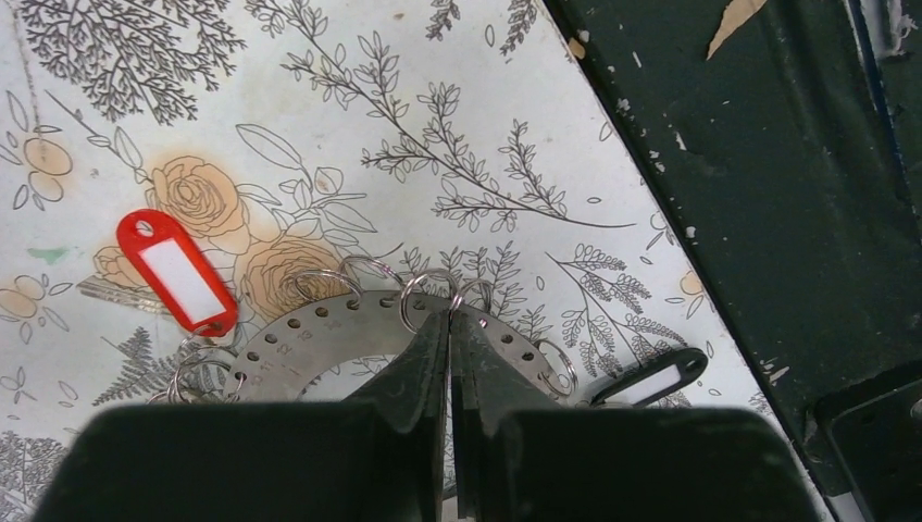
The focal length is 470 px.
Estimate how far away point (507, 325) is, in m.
0.17
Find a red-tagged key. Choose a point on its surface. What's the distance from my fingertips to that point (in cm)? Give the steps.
Where the fingertips would meet: pixel (456, 325), depth ≈ 14.9 cm
Red-tagged key: pixel (164, 256), depth ≈ 15.1 cm
Ahead = object depth - fingertip depth = 15.1 - 14.9 = 0.2 cm
Right of the fingertips ≈ -9.5 cm
Down from the fingertips ≈ -2.2 cm
Distance = √(ahead² + right² + down²) = √(0.2² + (-9.5)² + (-2.2)²) = 9.8 cm
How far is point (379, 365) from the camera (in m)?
0.18
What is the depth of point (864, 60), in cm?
12.6
